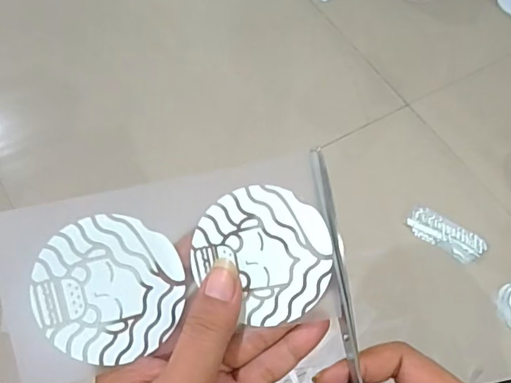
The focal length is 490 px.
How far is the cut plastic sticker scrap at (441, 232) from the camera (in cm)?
69.0
